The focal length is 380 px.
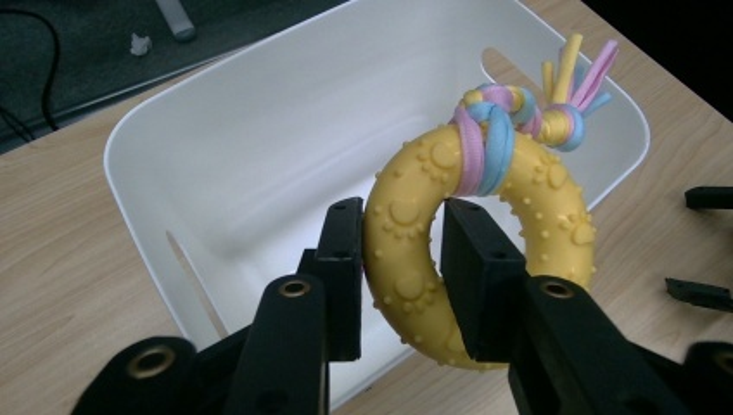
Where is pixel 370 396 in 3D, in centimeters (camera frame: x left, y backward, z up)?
(-0.3, -27.9, -14.1)

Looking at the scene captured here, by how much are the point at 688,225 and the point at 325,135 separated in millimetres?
347

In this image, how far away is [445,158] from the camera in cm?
8.9

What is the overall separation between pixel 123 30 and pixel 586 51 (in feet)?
4.621

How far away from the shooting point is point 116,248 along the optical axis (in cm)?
31.2

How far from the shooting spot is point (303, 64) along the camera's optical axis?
0.804ft

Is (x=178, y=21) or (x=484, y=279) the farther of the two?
(x=178, y=21)

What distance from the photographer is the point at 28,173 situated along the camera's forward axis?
0.333 m

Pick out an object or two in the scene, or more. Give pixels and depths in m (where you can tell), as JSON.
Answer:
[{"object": "yellow studded ring toy", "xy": [407, 260]}, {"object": "white bin", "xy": [260, 147], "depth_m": 0.279}]

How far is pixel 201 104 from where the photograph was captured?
8.57 inches

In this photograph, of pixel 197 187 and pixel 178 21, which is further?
pixel 178 21

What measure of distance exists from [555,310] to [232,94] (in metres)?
0.217

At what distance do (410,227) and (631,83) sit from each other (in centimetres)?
45.8

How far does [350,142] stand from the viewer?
343 mm

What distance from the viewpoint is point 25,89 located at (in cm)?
113.5

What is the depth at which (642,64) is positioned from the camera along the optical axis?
1.407ft

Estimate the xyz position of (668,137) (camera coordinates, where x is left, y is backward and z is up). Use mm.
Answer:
(-315, -389, 74)
